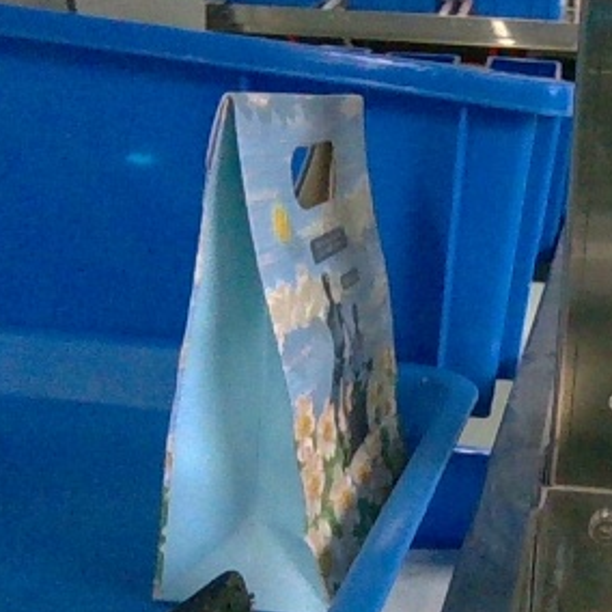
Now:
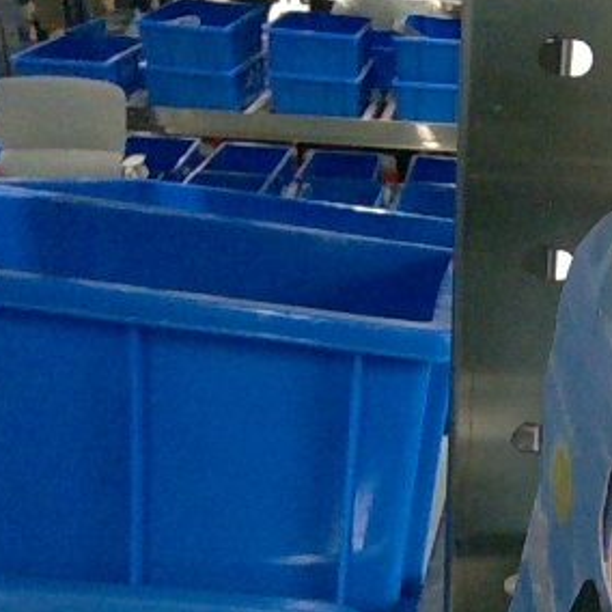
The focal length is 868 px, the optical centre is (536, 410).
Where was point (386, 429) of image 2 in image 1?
[489, 190]
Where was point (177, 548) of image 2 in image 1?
hidden
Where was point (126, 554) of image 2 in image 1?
hidden
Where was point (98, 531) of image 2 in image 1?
hidden
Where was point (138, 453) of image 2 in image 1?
hidden
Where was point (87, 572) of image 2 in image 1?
hidden
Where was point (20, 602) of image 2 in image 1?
[138, 358]
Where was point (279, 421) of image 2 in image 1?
[383, 179]
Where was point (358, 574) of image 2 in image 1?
[458, 343]
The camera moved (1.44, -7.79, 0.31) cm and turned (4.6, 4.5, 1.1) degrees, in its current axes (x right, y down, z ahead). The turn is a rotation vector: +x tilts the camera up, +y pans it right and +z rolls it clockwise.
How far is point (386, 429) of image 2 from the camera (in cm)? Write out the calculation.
Match in image 1: (489, 190)
Lens distortion: small
Without the rotation = (489, 190) rotated by (-4.6, -4.5, -1.1) degrees = (418, 263)
Shift in y = 263 − 429 = -166 px
Pixels from centre = 263 − 410 = -147 px
Depth = (focal length × move down − pixels from centre × move ahead) ÷ shift = (868 × (-7.79) − (-147) × 0.31) ÷ (-166) = (-6761.72 − (-45.57)) ÷ (-166) = -6716.15 ÷ (-166) = 40.5 cm
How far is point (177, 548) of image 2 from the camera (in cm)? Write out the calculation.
Match in image 1: hidden, so can't triangulate
Depth by eye ≈ 41.3 cm
